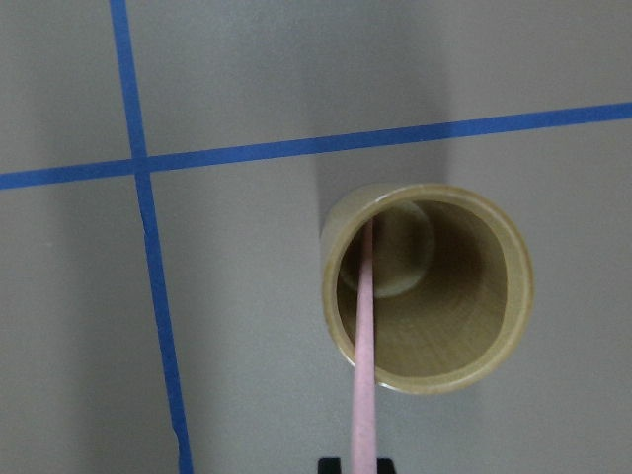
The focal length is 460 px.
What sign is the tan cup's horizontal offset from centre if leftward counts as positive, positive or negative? negative
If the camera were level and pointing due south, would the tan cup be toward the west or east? west
